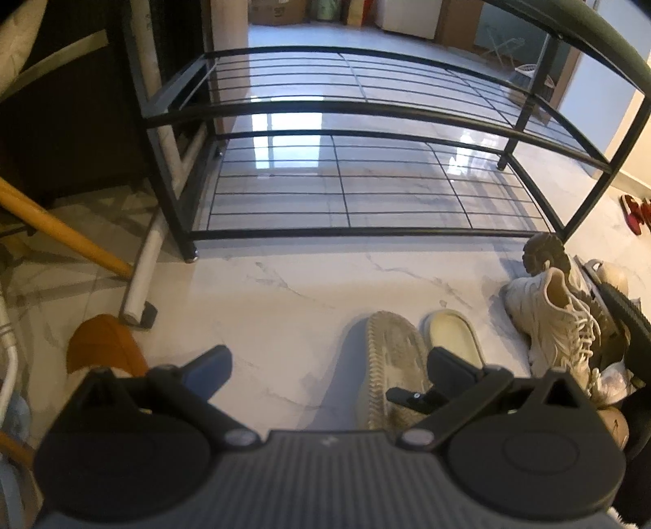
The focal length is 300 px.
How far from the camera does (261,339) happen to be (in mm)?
412

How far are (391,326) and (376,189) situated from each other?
1.057 ft

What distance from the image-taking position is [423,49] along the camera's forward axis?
1.68 meters

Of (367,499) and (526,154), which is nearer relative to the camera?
(367,499)

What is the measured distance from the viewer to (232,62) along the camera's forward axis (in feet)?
2.02

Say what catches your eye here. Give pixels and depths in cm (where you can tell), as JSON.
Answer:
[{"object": "dark shoe", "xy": [545, 252], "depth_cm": 44.7}, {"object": "wooden handle", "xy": [61, 228]}, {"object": "black shoe rack", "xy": [366, 232], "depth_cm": 47.0}, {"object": "white laced sneaker", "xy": [553, 322], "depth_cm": 37.0}, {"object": "orange slipper", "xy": [102, 346], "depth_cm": 30.5}]

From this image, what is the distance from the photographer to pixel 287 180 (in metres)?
0.60

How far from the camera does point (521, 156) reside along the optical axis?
81.1cm

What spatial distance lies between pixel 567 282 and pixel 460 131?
25.12 inches

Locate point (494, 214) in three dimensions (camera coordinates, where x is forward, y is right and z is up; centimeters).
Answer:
(60.6, 38.4, 14.5)

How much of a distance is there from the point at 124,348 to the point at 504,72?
9.249 feet

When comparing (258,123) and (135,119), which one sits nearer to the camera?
(135,119)

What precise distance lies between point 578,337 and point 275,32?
2460 mm

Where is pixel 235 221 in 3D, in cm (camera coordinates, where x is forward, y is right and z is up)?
(52.8, -16.8, 10.2)

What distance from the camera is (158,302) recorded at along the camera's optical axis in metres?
0.43

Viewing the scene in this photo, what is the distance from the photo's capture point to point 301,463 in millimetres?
51

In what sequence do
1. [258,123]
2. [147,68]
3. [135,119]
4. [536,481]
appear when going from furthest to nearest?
[258,123], [147,68], [135,119], [536,481]

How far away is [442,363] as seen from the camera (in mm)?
119
